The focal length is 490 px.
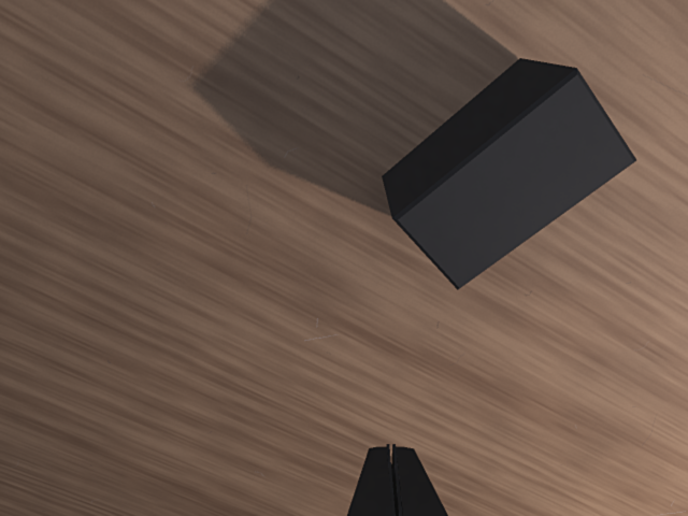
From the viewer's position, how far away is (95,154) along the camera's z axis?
0.214m

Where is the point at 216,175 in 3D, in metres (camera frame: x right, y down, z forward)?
(-0.057, -0.037, 0.218)

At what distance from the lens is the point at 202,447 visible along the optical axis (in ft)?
0.948

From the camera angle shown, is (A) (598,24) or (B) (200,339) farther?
(B) (200,339)

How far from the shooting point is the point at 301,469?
0.972ft

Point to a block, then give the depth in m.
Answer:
(504, 168), 0.160 m

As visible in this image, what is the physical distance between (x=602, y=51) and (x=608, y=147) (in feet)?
0.212

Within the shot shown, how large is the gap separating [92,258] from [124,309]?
30mm

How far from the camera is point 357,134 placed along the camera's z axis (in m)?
0.210

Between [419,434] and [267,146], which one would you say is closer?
[267,146]

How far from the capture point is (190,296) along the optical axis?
245 mm

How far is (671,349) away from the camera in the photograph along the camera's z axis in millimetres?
258

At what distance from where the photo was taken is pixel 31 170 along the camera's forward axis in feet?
0.713

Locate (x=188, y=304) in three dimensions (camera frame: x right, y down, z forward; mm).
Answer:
(-79, 24, 247)

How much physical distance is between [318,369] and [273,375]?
25 mm

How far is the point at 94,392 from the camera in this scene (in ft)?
0.890

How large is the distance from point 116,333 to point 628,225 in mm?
259

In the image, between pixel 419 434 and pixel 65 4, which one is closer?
pixel 65 4
